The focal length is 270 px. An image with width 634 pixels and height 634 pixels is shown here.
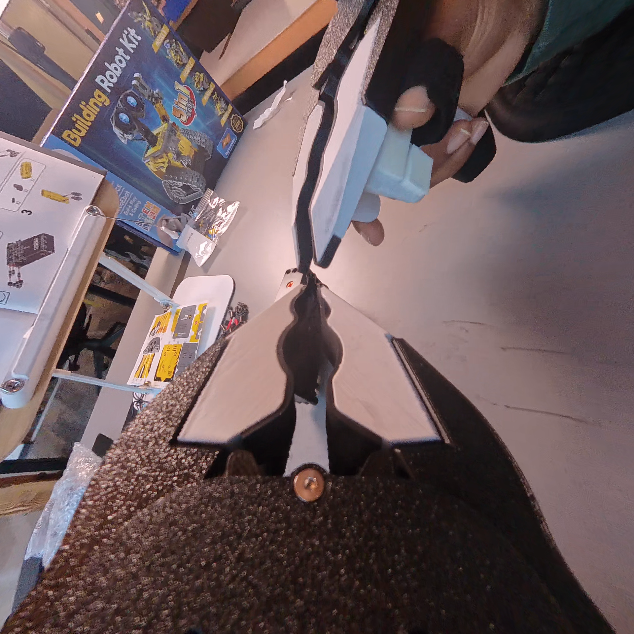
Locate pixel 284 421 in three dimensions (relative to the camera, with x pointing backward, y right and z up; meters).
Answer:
(-0.070, -0.009, -0.028)

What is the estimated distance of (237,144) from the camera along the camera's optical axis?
0.559 metres

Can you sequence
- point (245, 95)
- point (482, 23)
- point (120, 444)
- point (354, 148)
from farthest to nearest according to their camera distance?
point (245, 95)
point (482, 23)
point (354, 148)
point (120, 444)

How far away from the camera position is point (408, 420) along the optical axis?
6.9cm

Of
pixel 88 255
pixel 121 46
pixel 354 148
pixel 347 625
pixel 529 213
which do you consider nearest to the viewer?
pixel 347 625

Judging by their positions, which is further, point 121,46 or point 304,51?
point 304,51

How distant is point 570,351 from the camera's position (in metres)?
0.158

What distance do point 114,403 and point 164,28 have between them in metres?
0.625

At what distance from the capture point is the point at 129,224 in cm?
46.1

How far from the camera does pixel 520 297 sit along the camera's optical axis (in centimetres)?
18.2

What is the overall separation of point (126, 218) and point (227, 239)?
179 millimetres

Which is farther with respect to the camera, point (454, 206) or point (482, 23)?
point (454, 206)

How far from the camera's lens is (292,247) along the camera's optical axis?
34.0 cm

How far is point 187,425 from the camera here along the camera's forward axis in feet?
0.220

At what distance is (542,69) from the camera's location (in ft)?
0.683

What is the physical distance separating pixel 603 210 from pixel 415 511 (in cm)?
23.3

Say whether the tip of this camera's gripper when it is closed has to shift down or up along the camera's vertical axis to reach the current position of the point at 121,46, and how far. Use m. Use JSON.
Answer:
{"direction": "up", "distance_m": 0.387}

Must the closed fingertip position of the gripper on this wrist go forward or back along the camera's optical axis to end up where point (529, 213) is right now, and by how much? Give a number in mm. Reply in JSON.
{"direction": "forward", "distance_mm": 44}

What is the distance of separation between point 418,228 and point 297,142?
29.4 centimetres

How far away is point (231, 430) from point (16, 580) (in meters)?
3.402

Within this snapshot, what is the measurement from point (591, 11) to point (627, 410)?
219 mm

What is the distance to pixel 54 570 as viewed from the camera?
0.045 metres

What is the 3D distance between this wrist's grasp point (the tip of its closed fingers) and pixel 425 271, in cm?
12.1

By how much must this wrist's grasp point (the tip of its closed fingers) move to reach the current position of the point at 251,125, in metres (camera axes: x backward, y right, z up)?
(-0.398, -0.135, 0.381)

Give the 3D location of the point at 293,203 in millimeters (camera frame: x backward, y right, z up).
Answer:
(-150, -13, 64)

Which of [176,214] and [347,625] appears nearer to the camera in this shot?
[347,625]

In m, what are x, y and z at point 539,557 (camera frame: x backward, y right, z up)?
(-0.046, 0.039, -0.042)
